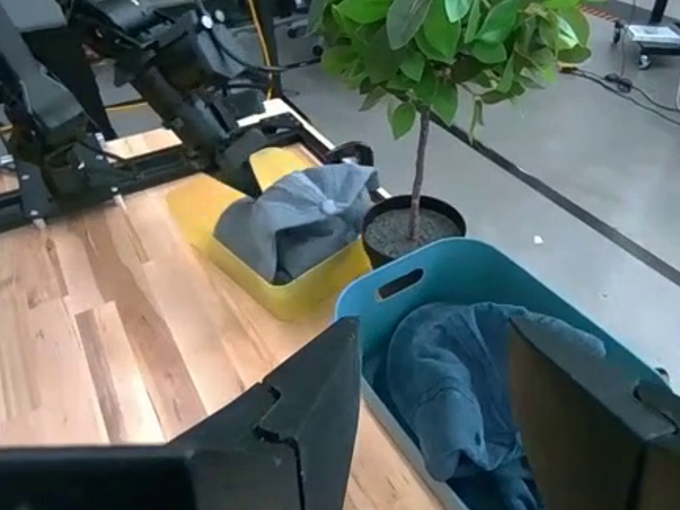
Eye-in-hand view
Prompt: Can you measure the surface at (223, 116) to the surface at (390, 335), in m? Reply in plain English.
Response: The estimated distance from the surface at (390, 335) to the surface at (223, 116) is 0.318 m.

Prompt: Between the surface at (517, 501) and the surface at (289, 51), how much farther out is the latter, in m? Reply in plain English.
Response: From the viewpoint, the surface at (289, 51) is farther than the surface at (517, 501) by approximately 3.158 m.

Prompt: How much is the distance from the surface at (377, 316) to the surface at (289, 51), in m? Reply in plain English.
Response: In the real scene, the surface at (377, 316) and the surface at (289, 51) are separated by 3.382 m, point to point.

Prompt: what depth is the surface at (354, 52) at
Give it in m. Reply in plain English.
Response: The surface at (354, 52) lies at roughly 0.394 m from the camera.

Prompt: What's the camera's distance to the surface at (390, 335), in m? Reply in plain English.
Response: The surface at (390, 335) appears at a camera distance of 0.523 m.

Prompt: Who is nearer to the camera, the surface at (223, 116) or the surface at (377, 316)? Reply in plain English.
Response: Between the surface at (223, 116) and the surface at (377, 316), the lens is nearest to the surface at (377, 316).

